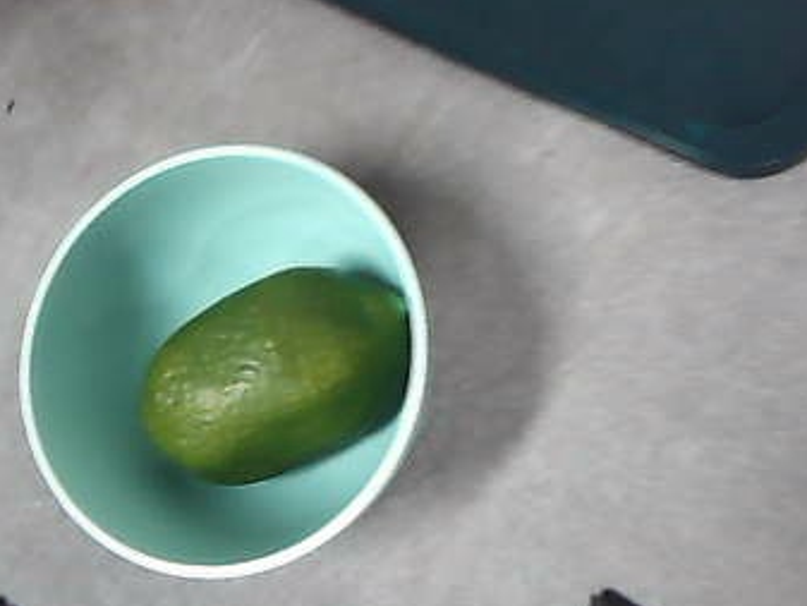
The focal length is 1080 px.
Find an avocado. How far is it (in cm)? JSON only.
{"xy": [276, 377], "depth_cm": 29.2}
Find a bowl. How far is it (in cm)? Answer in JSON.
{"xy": [89, 303], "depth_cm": 32.6}
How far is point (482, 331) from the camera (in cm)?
32.6
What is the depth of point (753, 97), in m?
0.307
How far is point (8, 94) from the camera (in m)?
0.401
